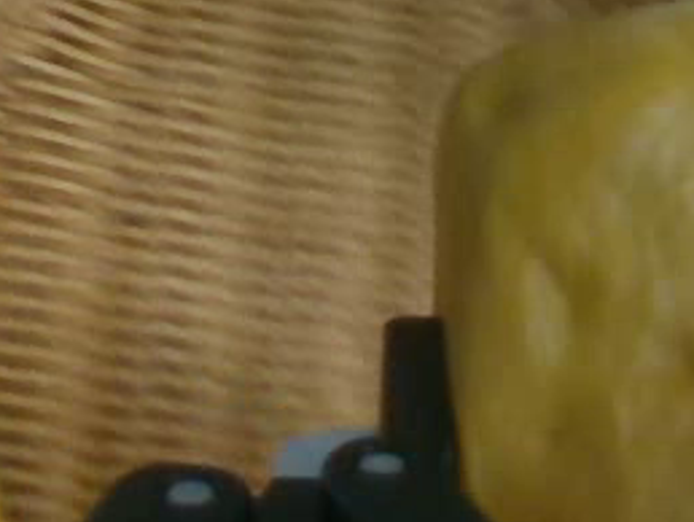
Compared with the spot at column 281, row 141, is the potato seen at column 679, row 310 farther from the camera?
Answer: No
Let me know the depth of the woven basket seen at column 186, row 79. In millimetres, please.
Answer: 368 mm
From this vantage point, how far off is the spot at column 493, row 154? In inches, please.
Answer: 6.2 in
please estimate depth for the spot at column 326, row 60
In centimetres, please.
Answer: 36.6 cm
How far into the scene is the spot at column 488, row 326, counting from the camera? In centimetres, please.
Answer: 15.1 cm
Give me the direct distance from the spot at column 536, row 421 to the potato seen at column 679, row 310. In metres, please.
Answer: 0.016 m
